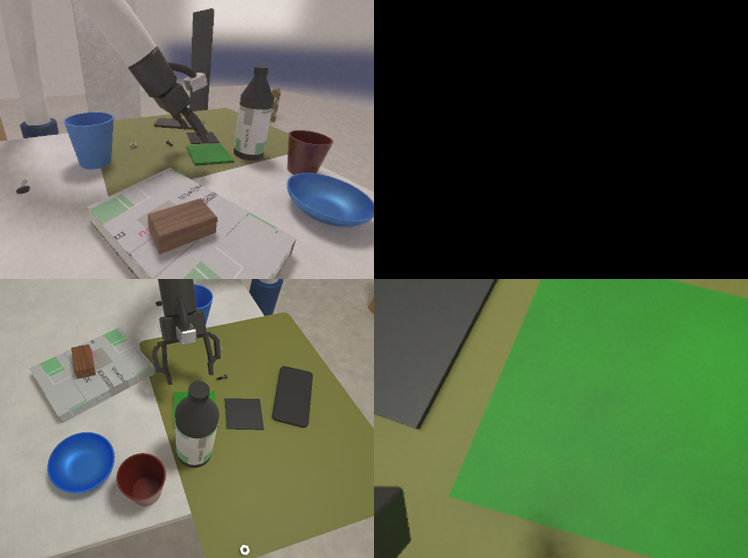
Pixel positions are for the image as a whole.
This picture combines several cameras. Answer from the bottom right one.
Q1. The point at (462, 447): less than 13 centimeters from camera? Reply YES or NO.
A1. NO.

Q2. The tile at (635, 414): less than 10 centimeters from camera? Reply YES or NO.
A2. NO.

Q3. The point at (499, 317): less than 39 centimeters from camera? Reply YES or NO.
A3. YES.

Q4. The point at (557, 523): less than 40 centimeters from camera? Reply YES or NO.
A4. YES.

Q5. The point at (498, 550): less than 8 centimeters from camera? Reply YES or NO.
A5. NO.

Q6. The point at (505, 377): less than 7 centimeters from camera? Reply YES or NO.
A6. NO.

